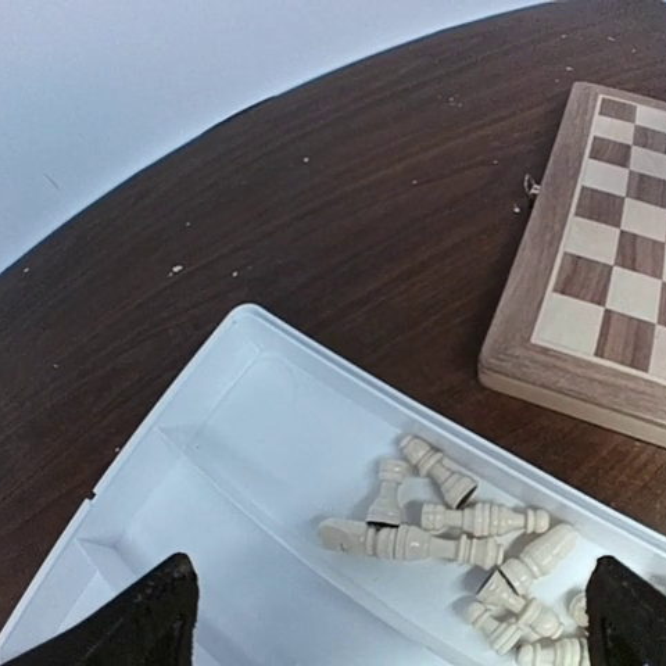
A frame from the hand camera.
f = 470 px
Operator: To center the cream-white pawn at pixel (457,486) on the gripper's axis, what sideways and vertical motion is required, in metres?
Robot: Right: 0.029 metres and down: 0.056 metres.
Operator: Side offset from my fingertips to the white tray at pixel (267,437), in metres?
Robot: Left: 0.069 metres.
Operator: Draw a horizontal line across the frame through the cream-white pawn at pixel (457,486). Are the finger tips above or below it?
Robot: Below.
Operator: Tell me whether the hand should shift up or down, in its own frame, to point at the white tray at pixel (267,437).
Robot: Down.
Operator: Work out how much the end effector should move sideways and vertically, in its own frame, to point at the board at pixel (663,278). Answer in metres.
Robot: Right: 0.153 metres and up: 0.026 metres.
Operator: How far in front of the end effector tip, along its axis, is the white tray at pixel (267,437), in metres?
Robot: Approximately 0.141 metres.
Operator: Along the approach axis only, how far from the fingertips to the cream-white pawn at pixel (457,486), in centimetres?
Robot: Approximately 9.8 centimetres.
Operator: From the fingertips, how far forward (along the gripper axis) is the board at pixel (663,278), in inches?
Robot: Approximately 6.5 inches.
